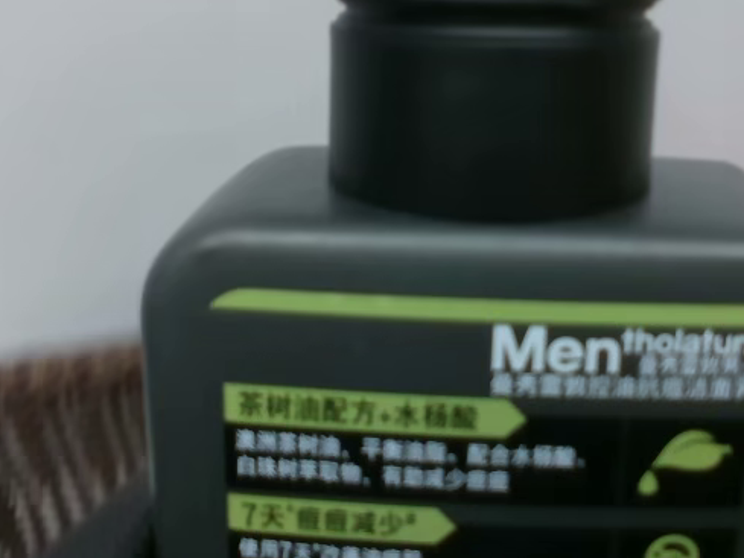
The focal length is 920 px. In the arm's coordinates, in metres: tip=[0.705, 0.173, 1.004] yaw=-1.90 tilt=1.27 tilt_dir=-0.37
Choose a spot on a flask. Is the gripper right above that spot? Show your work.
Flask: pixel (484, 374)
Going straight down, the gripper lands at: (464, 465)
Gap right in the picture ≈ -0.005 m, after correcting for the viewing angle (in raw pixels, the point is right of the landing spot)
Gap up in the picture ≈ -0.027 m, after correcting for the viewing angle (in raw pixels, the point is above the landing spot)
Picture right, in the arm's axes = (cos(yaw), sin(yaw)) = (cos(-1.90), sin(-1.90)) = (-0.323, -0.946)
Picture up, in the arm's axes = (-sin(yaw), cos(yaw)) = (0.946, -0.323)
Move = gap right × picture right + gap up × picture up = -0.005 × (-0.323, -0.946) + (-0.027) × (0.946, -0.323) = (-0.024, 0.013) m
Goal = tip + move = (0.705, 0.173) + (-0.024, 0.013) = (0.681, 0.186) m
Length of the move = √((-0.024)² + 0.013²) = 0.027 m
Lined up (within 0.02 m)? 0.027 ≥ 0.02, so no
